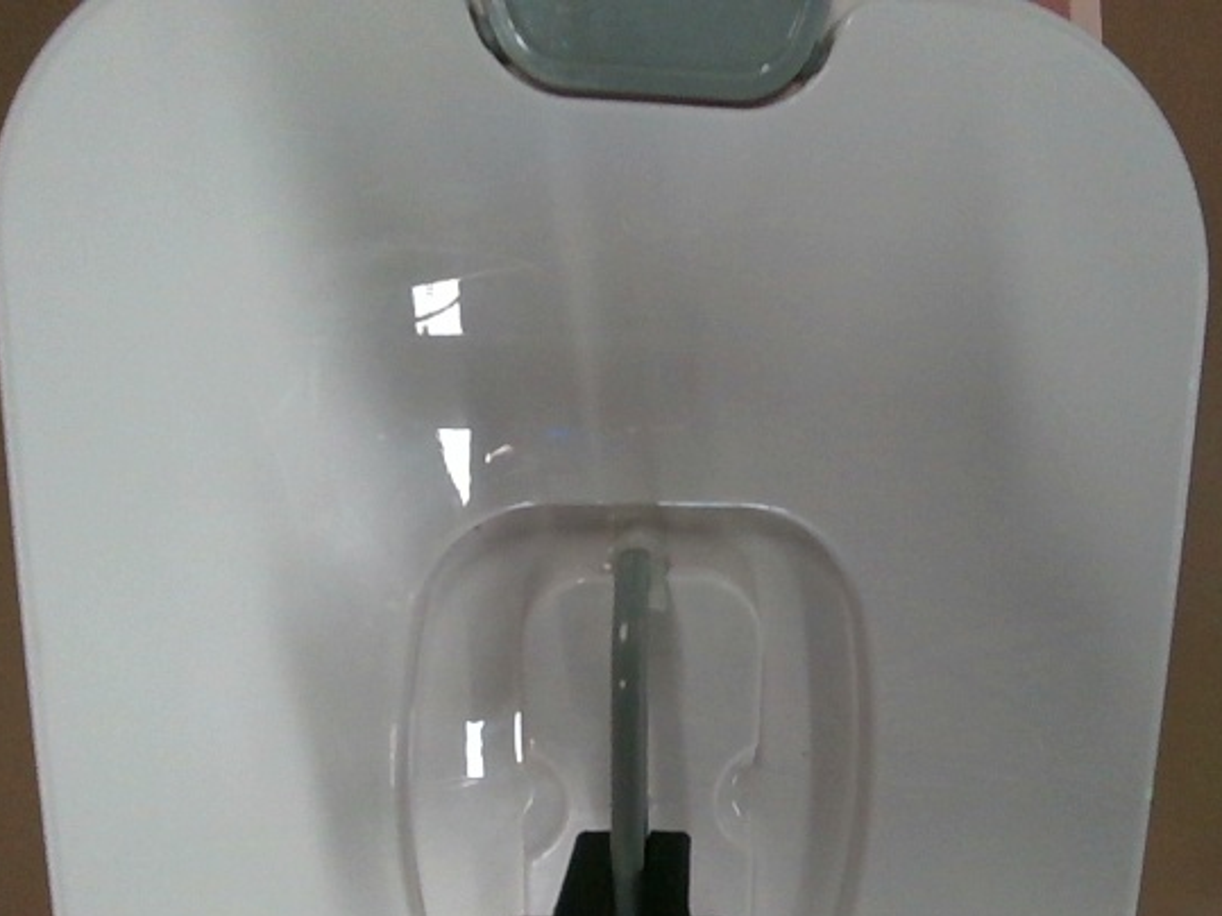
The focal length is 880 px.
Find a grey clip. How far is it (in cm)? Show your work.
Position in the image: (645, 44)
Opposite edges: (493, 53), (824, 53)
Size in the image = 824 − 493 = 331 px
Actual size ≈ 7.1 cm
Depth = focal length × actual size ÷ size in the image = 880 × 7.1 ÷ 331 = 18.9 cm
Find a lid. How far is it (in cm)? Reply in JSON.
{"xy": [225, 454], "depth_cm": 19.3}
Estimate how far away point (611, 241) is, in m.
0.196
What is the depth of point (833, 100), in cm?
19.3
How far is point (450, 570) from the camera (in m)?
0.203
